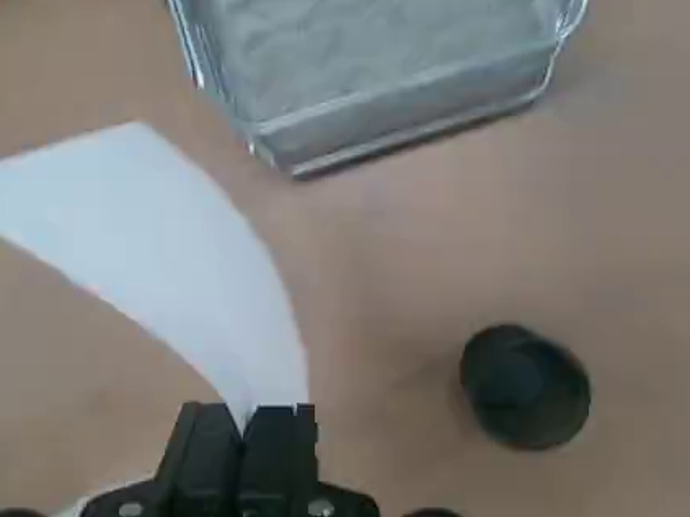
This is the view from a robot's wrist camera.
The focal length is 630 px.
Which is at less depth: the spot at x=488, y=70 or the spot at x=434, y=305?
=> The spot at x=488, y=70.
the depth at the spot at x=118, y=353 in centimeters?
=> About 62.3 cm.
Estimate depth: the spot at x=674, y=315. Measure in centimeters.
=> About 58.8 cm.
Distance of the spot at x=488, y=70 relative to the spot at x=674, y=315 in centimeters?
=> About 29.4 cm.
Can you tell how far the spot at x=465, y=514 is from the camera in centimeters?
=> About 60.9 cm.
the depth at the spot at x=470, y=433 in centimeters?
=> About 60.5 cm.
